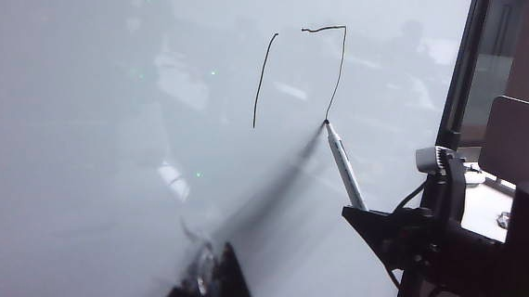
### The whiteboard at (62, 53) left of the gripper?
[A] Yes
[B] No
A

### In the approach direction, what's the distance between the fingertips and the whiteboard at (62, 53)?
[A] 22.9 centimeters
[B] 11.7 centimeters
A

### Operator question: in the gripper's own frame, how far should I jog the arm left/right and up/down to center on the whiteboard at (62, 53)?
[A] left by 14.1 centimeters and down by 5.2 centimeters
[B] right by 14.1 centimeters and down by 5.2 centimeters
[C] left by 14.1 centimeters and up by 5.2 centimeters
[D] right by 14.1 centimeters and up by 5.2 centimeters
A

